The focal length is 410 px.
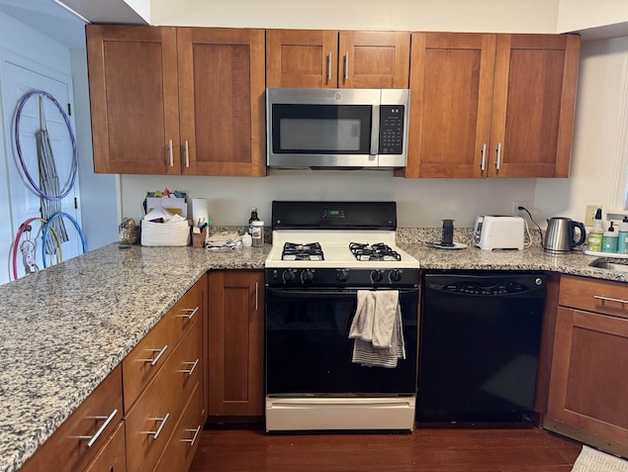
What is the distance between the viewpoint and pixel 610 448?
2.01 m

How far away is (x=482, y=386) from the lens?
2129 mm

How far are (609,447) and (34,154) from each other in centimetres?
454

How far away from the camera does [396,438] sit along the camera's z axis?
6.91 feet

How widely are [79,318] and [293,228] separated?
1.44 meters

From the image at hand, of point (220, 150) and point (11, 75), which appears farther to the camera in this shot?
point (11, 75)

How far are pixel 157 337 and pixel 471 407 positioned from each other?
1685 millimetres

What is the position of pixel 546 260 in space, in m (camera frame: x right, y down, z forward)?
(1.22, 0.13, 2.13)

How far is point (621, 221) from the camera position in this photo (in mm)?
2334

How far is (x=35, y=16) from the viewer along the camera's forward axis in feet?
10.1

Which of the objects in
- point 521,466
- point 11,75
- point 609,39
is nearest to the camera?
point 521,466

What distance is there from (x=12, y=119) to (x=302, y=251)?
274 cm

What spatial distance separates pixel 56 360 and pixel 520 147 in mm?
2361

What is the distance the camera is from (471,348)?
82.4 inches

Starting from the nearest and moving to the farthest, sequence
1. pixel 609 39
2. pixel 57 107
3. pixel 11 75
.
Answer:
pixel 609 39
pixel 11 75
pixel 57 107

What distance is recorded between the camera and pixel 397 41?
7.14 feet

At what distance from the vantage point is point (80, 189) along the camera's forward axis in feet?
14.0

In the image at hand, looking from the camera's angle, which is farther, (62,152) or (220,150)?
(62,152)

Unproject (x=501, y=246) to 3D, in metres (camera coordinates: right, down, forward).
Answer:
(1.11, 0.06, 2.39)

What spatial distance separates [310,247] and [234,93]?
939 mm

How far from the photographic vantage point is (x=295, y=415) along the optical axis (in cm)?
209

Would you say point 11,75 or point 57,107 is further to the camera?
point 57,107

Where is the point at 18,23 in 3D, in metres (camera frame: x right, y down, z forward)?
(-2.36, -1.70, 3.24)
